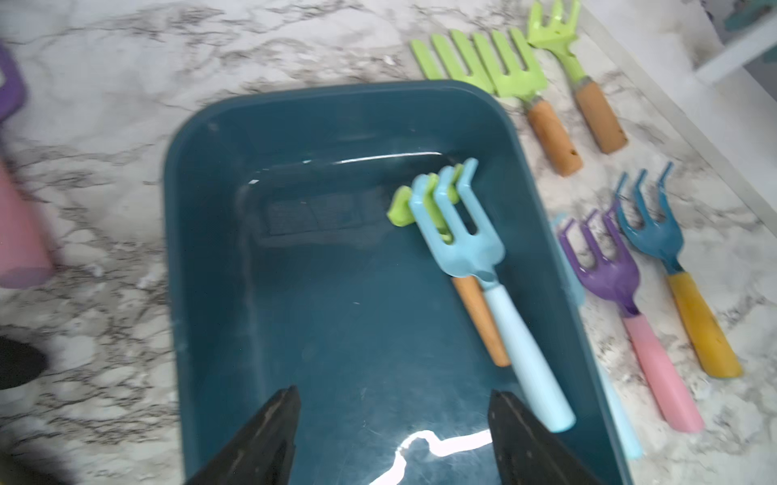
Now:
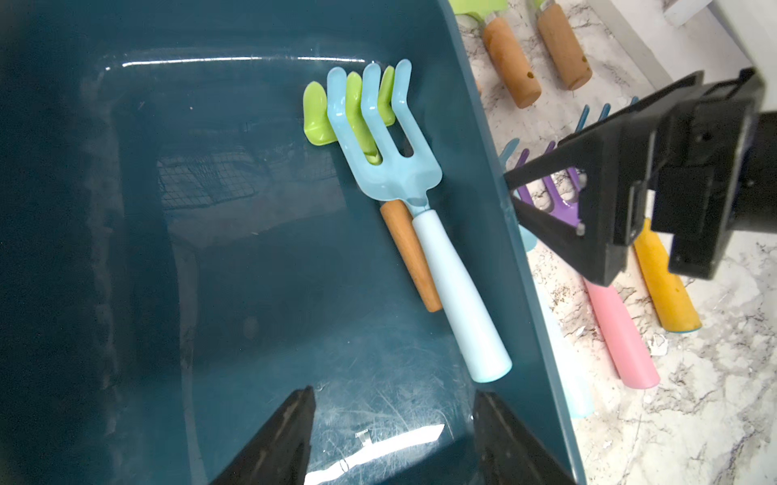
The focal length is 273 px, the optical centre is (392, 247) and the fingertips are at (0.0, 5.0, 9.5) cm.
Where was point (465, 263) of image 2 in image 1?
[531, 328]
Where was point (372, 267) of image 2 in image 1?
[447, 327]
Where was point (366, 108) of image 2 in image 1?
[438, 194]
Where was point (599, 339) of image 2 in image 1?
[644, 384]
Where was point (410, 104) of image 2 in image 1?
[474, 187]
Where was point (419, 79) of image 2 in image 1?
[481, 168]
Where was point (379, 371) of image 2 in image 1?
[456, 415]
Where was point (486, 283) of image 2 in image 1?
[546, 341]
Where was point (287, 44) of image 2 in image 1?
[376, 146]
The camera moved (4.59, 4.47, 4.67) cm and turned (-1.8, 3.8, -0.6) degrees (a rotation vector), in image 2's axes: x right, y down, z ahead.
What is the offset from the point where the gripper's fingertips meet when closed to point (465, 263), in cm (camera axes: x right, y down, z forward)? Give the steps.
Match in image 1: (531, 328)
Lens distortion: small, but non-square pixels can throw off triangulation
Depth ≈ 18.5 cm
Right of the camera = (x - centre x) · depth / focal length = (465 - 392) · 18.5 / 273 = 4.9 cm
Down from the camera = (y - centre y) · depth / focal length = (263 - 247) · 18.5 / 273 = 1.1 cm
From the fingertips = (right, down, depth) - fingertips = (4.9, 1.1, 18.5) - (0.0, 5.0, 9.5) = (4.9, -3.9, 9.0) cm
Is that point where the fingertips would close? no
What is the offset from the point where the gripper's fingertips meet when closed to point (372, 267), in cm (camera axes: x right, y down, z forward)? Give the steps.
Match in image 1: (447, 327)
Lens distortion: small
Without the rotation = (447, 327) rotated by (1.8, -3.8, 0.6) degrees = (427, 317)
Disparity in x = 427 - 372 = 55 px
Pixels from centre = 427 - 392 = 35 px
Depth = (focal length · move right - pixels from centre · move ahead) / disparity = (273 · 4.59 - 35 · 4.67) / 55 = (1253.07 - 163.45) / 55 = 1089.62 / 55 = 19.8 cm
Right of the camera = (x - centre x) · depth / focal length = (372 - 392) · 19.8 / 273 = -1.5 cm
Down from the camera = (y - centre y) · depth / focal length = (267 - 247) · 19.8 / 273 = 1.5 cm
From the fingertips = (right, down, depth) - fingertips = (-1.5, 1.5, 19.8) - (0.0, 5.0, 9.5) = (-1.5, -3.5, 10.3) cm
Is that point where the fingertips would close? no
